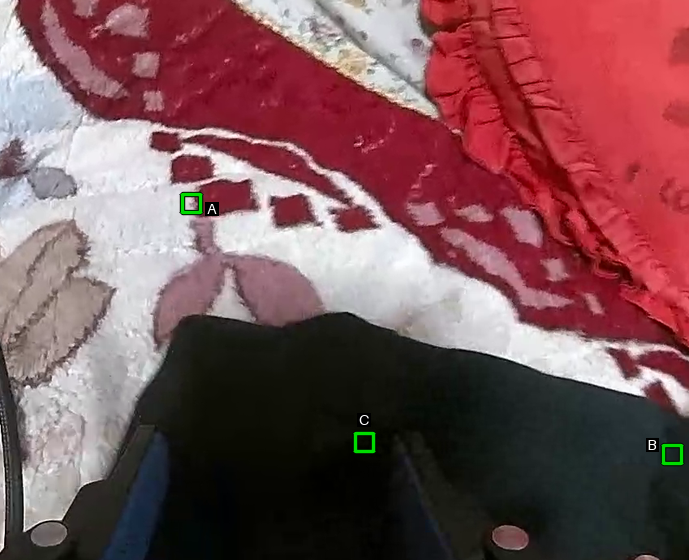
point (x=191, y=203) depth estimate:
21.9 centimetres
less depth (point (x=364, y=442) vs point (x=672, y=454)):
point (x=364, y=442)
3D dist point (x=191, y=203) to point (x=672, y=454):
23.1 centimetres
